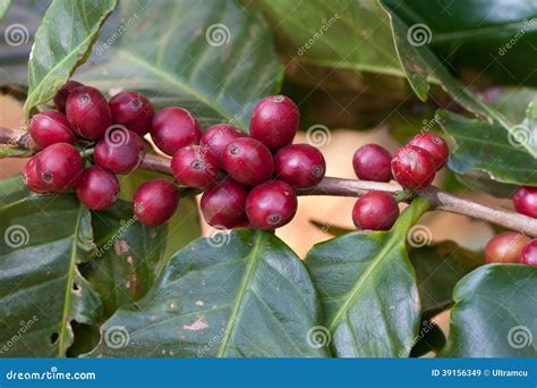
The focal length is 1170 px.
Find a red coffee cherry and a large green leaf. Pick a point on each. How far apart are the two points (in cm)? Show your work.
Red coffee cherry: pixel (274, 121), depth ≈ 33.4 cm
Large green leaf: pixel (222, 304), depth ≈ 33.3 cm
Offset in the image plane ≈ 5.4 cm
Depth offset = 33.4 - 33.3 = 0.1 cm
Straight-line distance = √(offset in the image plane² + depth offset²) = √(5.4² + 0.1²) = 5.4 cm
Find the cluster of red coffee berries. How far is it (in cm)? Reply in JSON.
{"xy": [194, 155], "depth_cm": 33.1}
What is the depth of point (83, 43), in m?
0.33
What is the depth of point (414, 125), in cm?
42.9
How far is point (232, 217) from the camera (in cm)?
33.8
